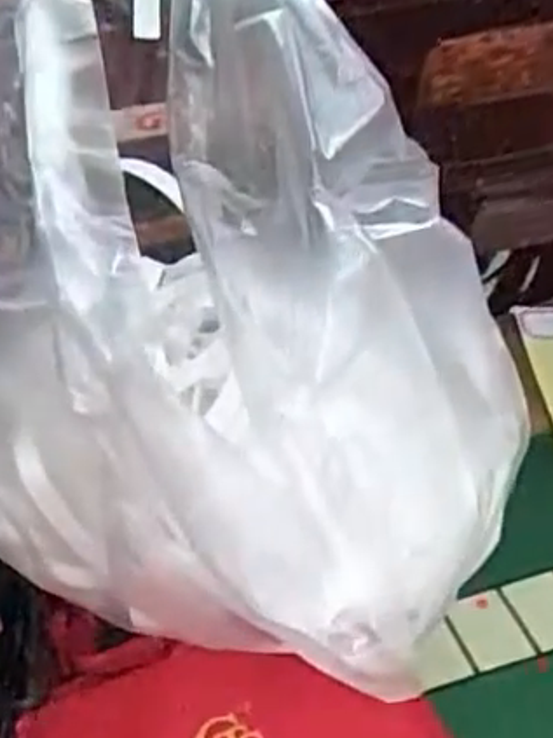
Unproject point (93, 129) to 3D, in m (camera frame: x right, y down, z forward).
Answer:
(-0.053, -0.068, 0.289)

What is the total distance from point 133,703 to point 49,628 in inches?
2.16

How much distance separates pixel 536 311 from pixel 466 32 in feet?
0.75

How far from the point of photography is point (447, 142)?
0.49 m

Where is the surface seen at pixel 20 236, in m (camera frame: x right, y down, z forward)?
(-0.092, -0.047, 0.355)

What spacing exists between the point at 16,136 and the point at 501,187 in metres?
0.25

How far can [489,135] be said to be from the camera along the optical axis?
1.614ft

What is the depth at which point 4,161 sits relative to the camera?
375 mm

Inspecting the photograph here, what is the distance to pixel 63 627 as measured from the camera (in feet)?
1.45

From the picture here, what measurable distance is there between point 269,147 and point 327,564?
13.6 centimetres

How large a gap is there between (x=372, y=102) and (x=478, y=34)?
125mm

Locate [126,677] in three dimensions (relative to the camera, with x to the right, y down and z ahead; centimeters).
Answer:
(-6.5, 13.2, 42.0)

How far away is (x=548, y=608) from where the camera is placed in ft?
1.57

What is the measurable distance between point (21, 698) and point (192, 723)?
7.9 centimetres

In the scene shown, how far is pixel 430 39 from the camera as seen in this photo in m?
0.45

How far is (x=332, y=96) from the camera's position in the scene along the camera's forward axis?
0.33m

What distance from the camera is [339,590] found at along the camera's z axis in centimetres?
32.6

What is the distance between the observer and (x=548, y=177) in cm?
52.1
